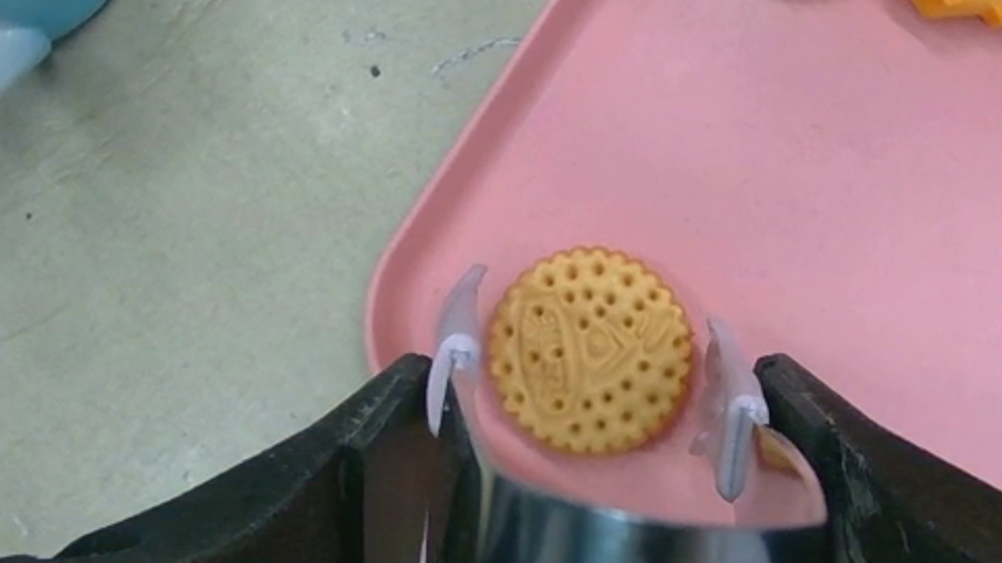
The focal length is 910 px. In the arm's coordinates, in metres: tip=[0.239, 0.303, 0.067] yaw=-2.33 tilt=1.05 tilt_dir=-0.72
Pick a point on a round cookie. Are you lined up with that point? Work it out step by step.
Round cookie: pixel (591, 329)
Going straight down, the gripper lands at: (616, 385)
Error right in the picture ~ -0.007 m
Error up in the picture ~ 0.013 m
Picture right, in the arm's axes = (cos(yaw), sin(yaw)) = (cos(-2.33), sin(-2.33)) = (-0.688, -0.725)
Picture up, in the arm's axes = (-sin(yaw), cos(yaw)) = (0.725, -0.688)
Move = error right * picture right + error up * picture up = -0.007 * (-0.688, -0.725) + 0.013 * (0.725, -0.688) = (0.014, -0.004) m
Goal = tip + move = (0.239, 0.303) + (0.014, -0.004) = (0.253, 0.299) m
Length of the move = sqrt(0.014**2 + (-0.004)**2) = 0.015 m
Lined up (within 0.02 m)? 0.015 < 0.02, so yes
